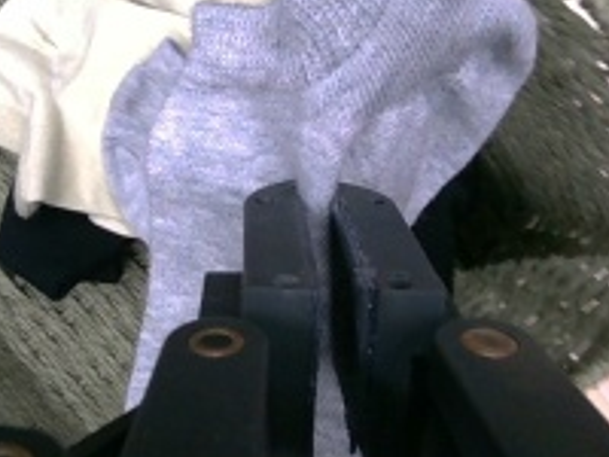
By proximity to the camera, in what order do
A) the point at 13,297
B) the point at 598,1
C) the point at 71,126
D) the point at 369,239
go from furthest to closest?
the point at 13,297 → the point at 71,126 → the point at 598,1 → the point at 369,239

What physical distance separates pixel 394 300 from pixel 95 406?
23.0 centimetres

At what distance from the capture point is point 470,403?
65 mm

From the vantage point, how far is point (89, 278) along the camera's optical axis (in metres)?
0.25

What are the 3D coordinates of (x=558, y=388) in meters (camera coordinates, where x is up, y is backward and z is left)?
(-0.015, -0.067, -0.025)

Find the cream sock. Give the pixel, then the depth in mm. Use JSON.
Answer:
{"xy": [53, 86], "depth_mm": 232}

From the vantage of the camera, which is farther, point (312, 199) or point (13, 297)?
point (13, 297)

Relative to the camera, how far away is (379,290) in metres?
0.08

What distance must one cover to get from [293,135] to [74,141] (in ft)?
0.46

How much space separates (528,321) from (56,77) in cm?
18.2

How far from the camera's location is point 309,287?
79 mm

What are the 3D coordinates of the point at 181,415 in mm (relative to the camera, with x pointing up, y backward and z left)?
(-17, -60, 11)

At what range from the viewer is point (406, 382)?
0.268ft

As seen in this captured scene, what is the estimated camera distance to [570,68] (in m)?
0.19

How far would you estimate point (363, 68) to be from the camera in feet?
0.37

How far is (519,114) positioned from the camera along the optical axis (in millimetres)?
231

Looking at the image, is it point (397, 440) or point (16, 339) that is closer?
point (397, 440)

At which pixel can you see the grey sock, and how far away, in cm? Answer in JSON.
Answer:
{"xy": [342, 92], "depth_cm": 11.5}
